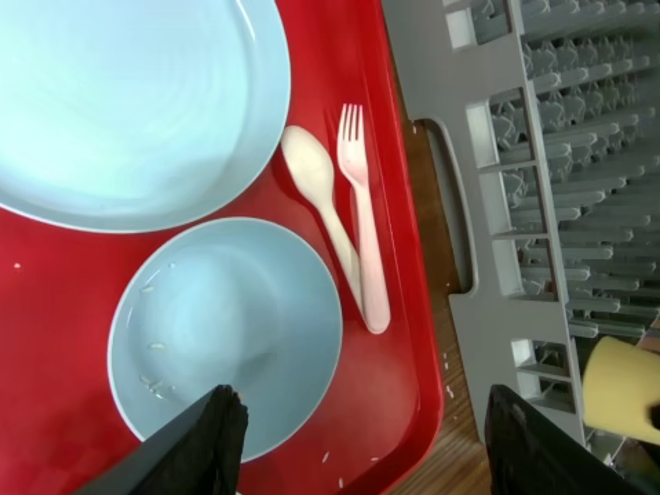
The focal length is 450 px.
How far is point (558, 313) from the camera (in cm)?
32.7
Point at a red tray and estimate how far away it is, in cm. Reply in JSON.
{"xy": [26, 277], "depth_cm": 19.9}
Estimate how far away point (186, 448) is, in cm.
6.8
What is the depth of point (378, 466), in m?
0.332
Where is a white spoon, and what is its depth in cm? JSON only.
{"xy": [307, 159], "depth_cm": 28.6}
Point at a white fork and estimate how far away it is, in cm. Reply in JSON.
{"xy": [352, 130], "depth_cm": 31.3}
